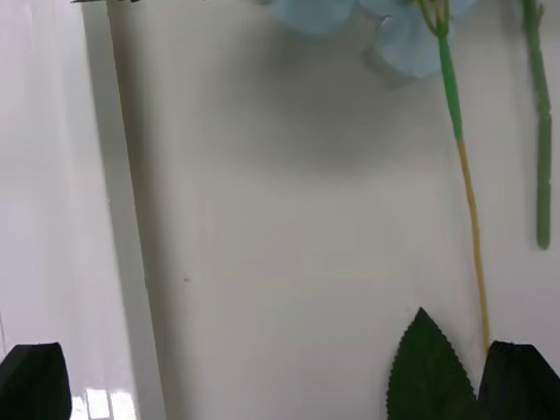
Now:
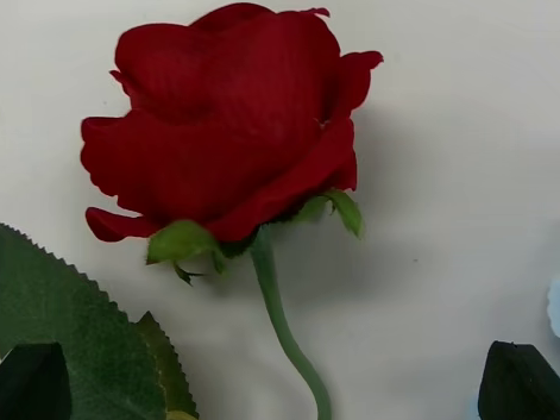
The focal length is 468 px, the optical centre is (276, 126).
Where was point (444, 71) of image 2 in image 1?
out of view
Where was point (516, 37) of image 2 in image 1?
out of view
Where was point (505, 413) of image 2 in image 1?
on the gripper
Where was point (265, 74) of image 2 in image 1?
out of view
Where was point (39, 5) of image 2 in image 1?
out of view
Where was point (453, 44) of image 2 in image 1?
out of view
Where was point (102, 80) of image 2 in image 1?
out of view
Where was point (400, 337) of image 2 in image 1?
out of view
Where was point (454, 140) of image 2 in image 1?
out of view
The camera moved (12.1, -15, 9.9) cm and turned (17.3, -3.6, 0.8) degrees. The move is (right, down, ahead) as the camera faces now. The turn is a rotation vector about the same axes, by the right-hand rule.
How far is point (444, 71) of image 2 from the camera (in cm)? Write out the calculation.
Match in image 1: out of view, so can't triangulate
Estimated depth: about 18.4 cm
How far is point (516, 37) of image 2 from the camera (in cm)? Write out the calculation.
Match in image 1: out of view, so can't triangulate
Estimated depth: about 18.7 cm
